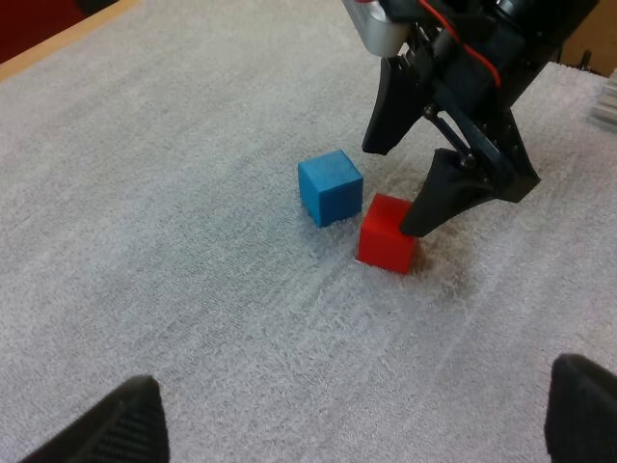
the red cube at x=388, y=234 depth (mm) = 404
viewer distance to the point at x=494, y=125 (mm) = 324
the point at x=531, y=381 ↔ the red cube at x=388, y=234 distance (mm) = 130
